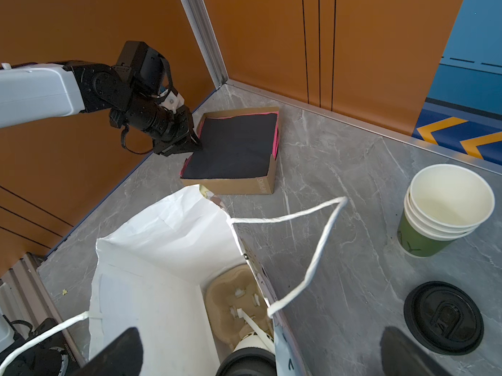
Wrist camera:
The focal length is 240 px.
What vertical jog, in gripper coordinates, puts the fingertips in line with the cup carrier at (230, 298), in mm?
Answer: down by 241 mm
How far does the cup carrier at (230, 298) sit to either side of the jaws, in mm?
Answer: left by 57 mm
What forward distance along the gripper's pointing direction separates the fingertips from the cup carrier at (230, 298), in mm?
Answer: 245 mm
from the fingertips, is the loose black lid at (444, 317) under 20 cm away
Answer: no
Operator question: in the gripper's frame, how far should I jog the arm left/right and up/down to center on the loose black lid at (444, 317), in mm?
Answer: right by 248 mm; down by 192 mm
